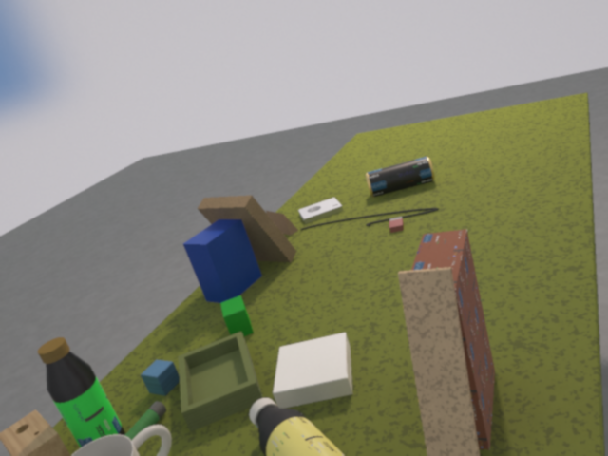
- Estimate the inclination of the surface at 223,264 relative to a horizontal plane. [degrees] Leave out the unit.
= 90
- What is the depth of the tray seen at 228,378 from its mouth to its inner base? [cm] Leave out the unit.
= 2
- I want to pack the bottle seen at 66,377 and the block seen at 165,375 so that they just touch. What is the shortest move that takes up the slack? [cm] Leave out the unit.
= 6
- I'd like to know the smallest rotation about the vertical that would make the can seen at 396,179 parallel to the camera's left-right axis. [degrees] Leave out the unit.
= 2
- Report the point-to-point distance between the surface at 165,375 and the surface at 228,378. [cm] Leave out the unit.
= 9
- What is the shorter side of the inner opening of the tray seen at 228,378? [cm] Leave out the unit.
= 7
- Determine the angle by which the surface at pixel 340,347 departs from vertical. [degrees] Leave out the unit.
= 88
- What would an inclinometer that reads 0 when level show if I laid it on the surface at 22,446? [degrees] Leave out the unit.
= 0
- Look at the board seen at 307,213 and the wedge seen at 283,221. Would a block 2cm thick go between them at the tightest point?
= Yes
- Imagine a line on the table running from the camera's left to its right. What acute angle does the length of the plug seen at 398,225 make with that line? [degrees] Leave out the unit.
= 81
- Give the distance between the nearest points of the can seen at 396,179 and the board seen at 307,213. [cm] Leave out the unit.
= 6
